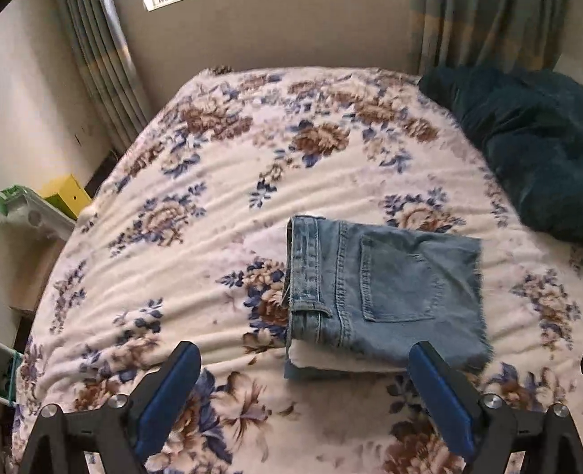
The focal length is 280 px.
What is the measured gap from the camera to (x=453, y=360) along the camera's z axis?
0.279 meters

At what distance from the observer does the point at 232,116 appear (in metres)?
0.839

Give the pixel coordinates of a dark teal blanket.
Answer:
(557, 153)

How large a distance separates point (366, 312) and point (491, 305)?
297 mm

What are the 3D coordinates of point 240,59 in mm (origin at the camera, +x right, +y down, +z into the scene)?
(-291, -994, 1289)

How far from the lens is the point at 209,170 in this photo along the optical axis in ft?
2.210

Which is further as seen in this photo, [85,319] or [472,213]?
[472,213]

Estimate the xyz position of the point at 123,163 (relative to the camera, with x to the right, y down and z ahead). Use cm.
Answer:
(-61.1, -28.1, 84.3)

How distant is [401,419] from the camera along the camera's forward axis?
31.7 cm

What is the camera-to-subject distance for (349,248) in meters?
0.373

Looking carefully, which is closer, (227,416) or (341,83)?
(227,416)

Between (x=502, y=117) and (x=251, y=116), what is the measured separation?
30.16 inches

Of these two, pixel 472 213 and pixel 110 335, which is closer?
pixel 110 335

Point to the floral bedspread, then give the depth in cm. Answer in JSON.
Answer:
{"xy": [220, 176], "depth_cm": 65.6}

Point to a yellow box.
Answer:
(65, 194)

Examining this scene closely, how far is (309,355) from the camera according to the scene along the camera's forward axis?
0.303 metres

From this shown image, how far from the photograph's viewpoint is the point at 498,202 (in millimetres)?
560

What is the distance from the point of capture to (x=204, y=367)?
1.275 ft

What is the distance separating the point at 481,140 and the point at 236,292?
0.789 meters

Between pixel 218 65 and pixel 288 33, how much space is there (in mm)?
441
